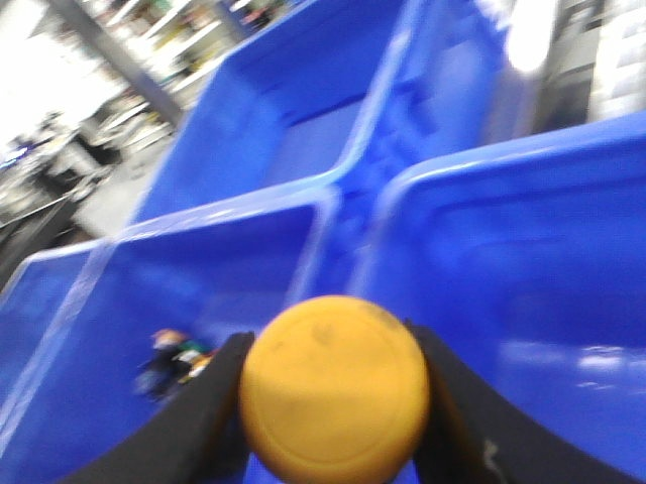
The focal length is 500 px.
Q: depth of the point at (497, 156)
A) 77 cm B) 126 cm C) 28 cm D) 47 cm
A: C)
Q: the camera and the point at (431, 49) more than 75 cm apart?
A) Yes B) No
A: B)
Q: Which object lies further away from the lens, the point at (236, 396) or the point at (228, 68)?
A) the point at (228, 68) B) the point at (236, 396)
A: A)
Q: Report the depth value at the glossy blue plastic crates at pixel (304, 162).
A) 11 cm B) 77 cm C) 21 cm D) 41 cm
A: B)
Q: Of the two, the point at (270, 377) and the point at (124, 317), which is closest to the camera?
A) the point at (270, 377) B) the point at (124, 317)
A: A)
